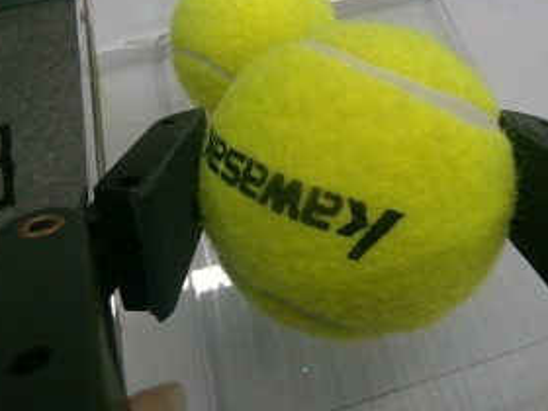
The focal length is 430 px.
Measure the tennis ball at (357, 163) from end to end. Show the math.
Real size ~ 6.7 cm
Edges: (357, 24), (357, 337)
Size in the image = 337 - 24 = 313 px
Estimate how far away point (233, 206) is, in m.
0.088
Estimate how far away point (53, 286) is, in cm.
6.1
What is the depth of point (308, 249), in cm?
8.3
